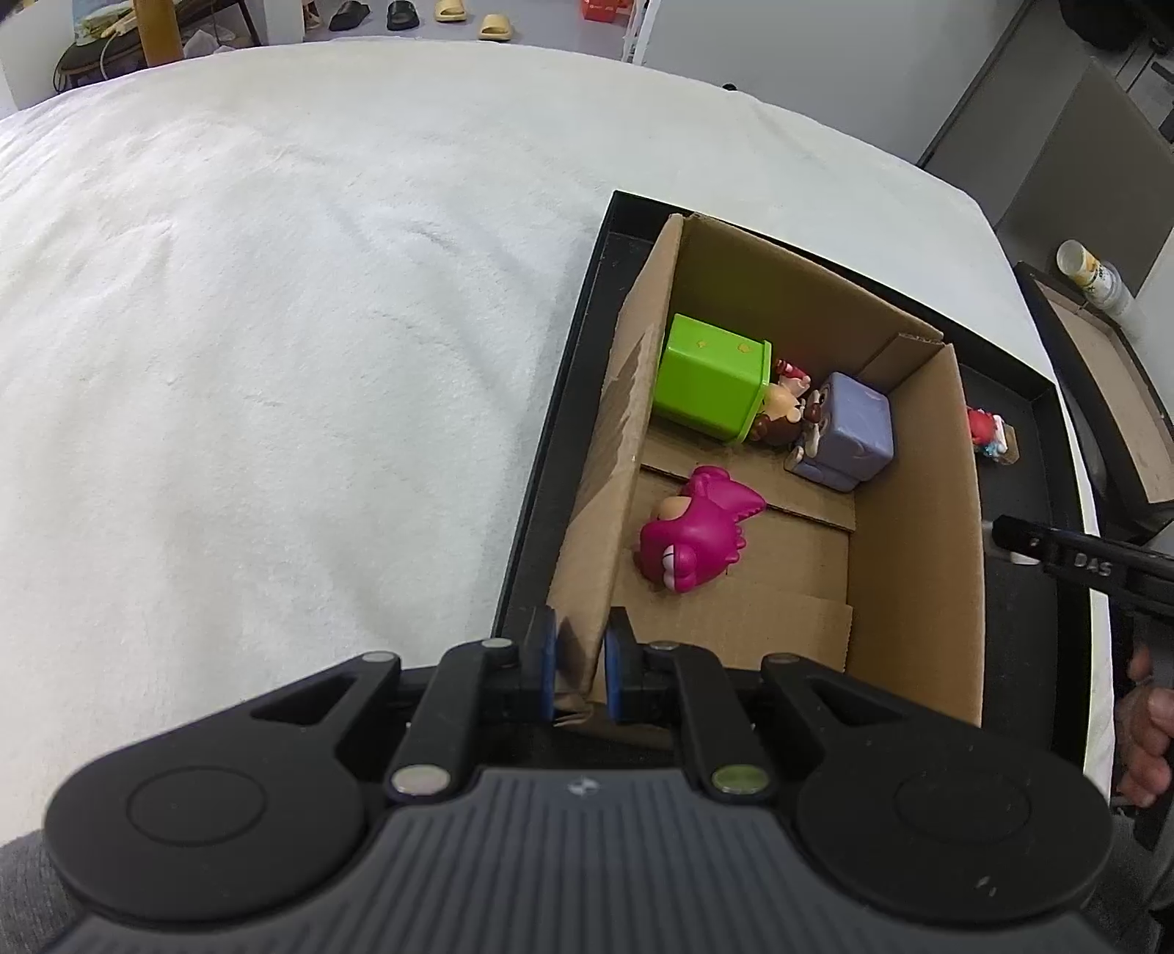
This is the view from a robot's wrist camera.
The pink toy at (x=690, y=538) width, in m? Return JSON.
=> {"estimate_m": 0.040}
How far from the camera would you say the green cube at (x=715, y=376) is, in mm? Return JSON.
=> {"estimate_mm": 233}
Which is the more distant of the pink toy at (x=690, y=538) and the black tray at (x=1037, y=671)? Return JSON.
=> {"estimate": "black tray"}
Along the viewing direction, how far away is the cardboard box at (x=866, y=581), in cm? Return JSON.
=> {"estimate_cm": 24.2}
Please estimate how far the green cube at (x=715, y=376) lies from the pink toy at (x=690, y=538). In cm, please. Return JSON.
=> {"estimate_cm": 7.4}
